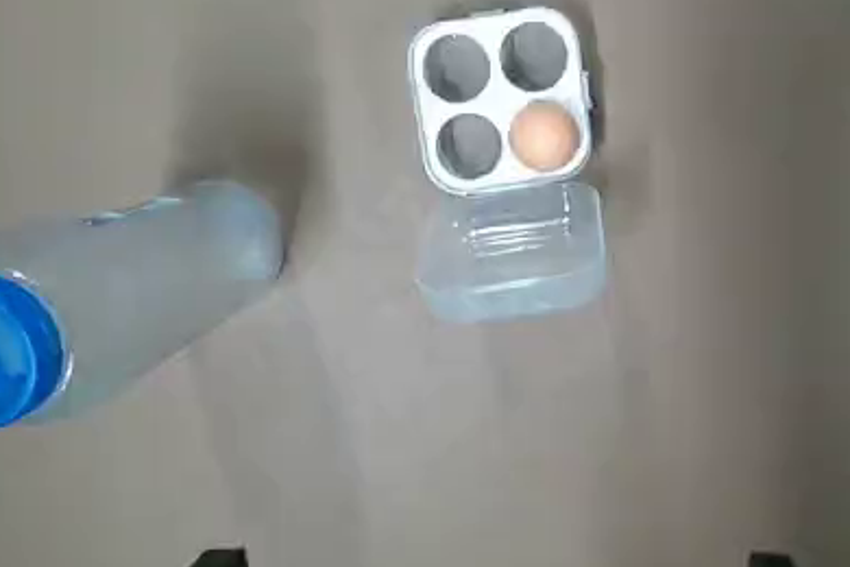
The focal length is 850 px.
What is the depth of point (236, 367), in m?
0.587
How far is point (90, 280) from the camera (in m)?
0.365
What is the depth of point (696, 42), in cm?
52.4
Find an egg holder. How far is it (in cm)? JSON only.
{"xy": [513, 247], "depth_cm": 52.5}
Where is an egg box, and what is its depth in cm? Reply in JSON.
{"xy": [484, 66], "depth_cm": 51.6}
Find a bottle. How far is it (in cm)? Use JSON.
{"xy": [53, 312], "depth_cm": 34.1}
